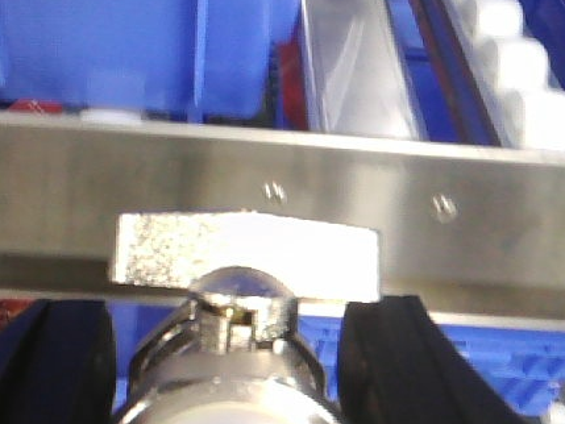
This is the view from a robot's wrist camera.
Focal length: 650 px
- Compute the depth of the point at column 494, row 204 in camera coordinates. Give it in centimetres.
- 24.9 cm
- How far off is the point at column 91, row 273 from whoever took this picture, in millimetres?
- 246 mm
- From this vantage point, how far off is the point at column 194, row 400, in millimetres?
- 87 mm
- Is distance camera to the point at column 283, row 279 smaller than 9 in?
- Yep
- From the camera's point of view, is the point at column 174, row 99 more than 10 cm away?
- Yep
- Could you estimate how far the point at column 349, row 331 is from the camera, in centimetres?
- 10.6 cm
